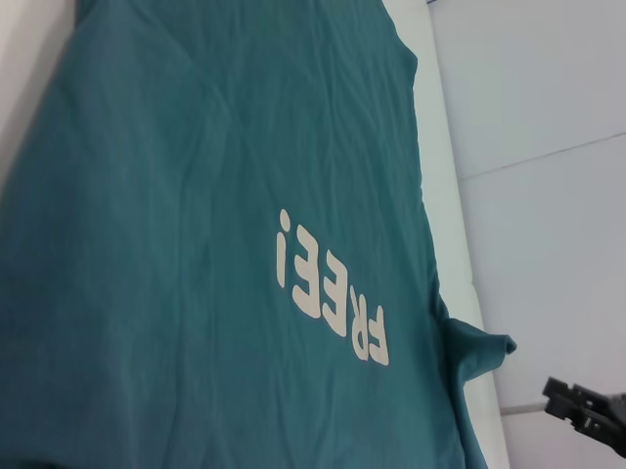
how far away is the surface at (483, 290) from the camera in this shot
35.8 in
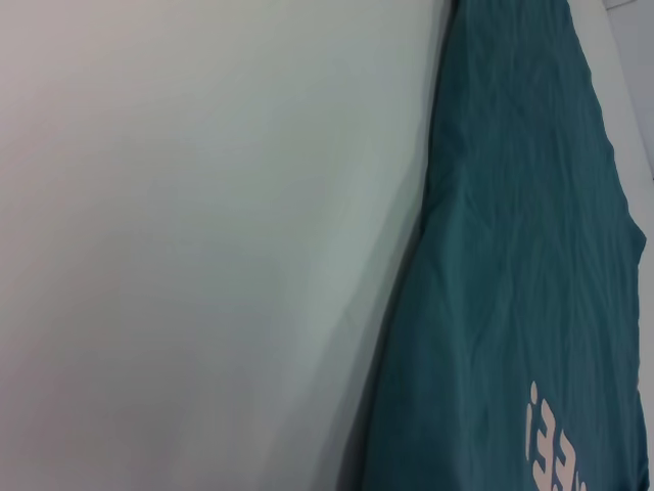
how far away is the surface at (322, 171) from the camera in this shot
8.4 in
